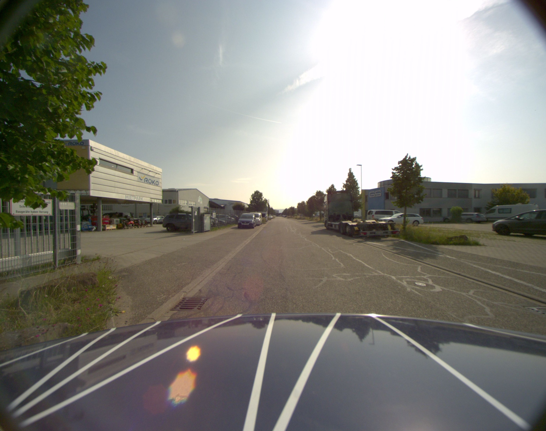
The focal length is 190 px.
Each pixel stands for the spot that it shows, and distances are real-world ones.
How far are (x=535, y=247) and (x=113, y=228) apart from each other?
29.5m

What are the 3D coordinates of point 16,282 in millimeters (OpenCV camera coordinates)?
(-6232, 1578, 4633)

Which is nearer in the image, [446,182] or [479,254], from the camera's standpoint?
[479,254]

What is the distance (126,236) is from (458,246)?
21.0 meters

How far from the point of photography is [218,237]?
13807 mm

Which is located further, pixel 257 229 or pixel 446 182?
pixel 446 182

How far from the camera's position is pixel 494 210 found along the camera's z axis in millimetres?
29646

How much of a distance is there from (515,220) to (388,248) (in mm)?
9715

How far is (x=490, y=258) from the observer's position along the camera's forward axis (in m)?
6.76

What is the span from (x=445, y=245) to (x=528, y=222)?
23.6ft

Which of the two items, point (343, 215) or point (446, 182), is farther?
point (446, 182)

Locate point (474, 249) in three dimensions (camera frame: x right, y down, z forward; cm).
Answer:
(872, 140, 832)

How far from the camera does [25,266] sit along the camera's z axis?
4747mm

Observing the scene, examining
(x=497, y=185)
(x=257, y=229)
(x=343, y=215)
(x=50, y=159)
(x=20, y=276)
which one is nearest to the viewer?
(x=50, y=159)

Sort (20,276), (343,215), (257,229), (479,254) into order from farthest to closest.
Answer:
(257,229) > (343,215) > (479,254) > (20,276)

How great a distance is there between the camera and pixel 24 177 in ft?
6.42

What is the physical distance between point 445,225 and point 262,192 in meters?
25.4

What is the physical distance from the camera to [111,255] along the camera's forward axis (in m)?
7.84

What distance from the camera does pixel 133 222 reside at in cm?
2209

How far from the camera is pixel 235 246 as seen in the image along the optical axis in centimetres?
1031

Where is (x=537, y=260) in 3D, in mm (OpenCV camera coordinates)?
(8783, 1414, 6401)

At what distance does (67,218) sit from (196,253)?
13.5 feet

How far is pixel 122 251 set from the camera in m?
8.56
